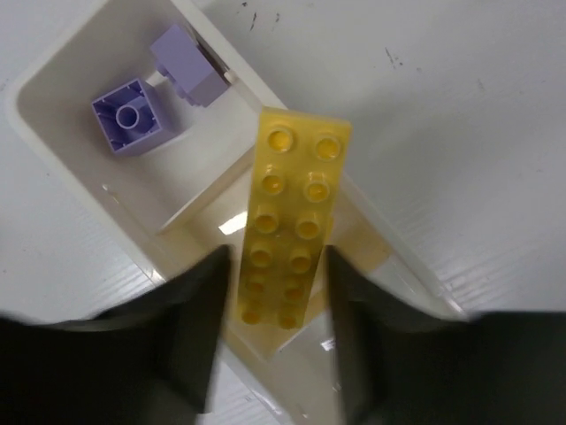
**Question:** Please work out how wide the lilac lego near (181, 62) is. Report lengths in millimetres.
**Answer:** about 22 mm

